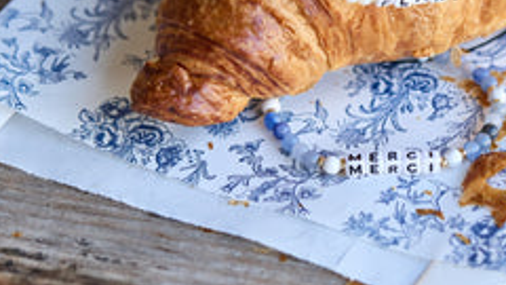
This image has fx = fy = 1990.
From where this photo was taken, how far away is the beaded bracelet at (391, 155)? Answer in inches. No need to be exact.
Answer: ~23 in
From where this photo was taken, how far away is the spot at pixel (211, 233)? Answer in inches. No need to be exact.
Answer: ~23 in
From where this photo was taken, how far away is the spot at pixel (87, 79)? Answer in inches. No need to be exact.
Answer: ~24 in
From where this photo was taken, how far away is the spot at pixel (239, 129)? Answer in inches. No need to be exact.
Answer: ~24 in
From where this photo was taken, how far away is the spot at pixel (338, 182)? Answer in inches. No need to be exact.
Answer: ~23 in
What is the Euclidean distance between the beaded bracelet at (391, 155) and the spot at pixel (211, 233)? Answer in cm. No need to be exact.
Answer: ~6 cm
